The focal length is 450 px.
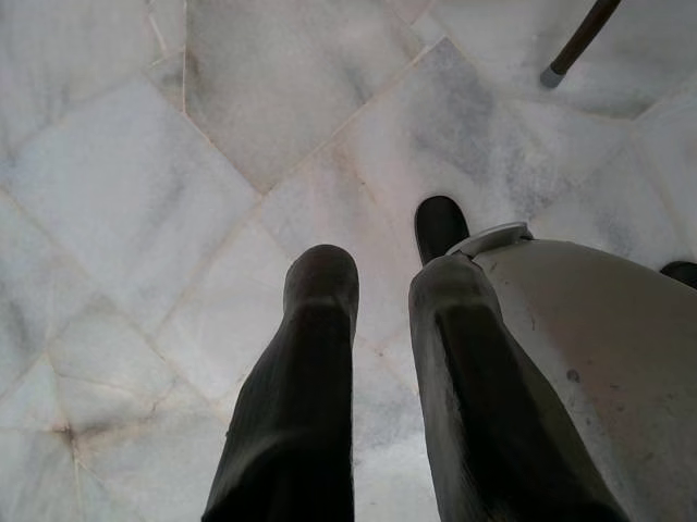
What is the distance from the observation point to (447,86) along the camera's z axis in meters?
0.60

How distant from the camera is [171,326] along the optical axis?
0.67 meters

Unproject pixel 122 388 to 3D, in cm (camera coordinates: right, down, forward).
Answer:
(-35.4, 20.6, 69.5)

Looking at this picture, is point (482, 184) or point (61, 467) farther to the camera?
point (61, 467)

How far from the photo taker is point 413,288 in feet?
0.30

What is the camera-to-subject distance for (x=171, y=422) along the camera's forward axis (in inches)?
27.20

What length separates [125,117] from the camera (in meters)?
0.65

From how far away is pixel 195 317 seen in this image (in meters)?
0.67

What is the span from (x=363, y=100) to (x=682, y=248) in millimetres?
478

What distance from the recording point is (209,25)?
622 mm

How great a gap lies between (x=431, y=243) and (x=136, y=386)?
505mm

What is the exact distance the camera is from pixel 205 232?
0.65 meters

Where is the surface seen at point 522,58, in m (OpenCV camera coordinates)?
(0.232, -0.267, 0.582)

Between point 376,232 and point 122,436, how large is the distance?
20.50 inches

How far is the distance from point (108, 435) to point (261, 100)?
579 millimetres

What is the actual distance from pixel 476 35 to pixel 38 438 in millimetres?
915

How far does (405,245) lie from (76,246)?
0.50 m

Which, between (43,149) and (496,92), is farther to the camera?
(43,149)

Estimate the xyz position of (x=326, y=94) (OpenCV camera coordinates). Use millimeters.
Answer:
(-30, -229, 613)

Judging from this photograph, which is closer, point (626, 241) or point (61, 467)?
point (626, 241)

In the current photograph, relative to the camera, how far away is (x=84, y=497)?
0.73 metres
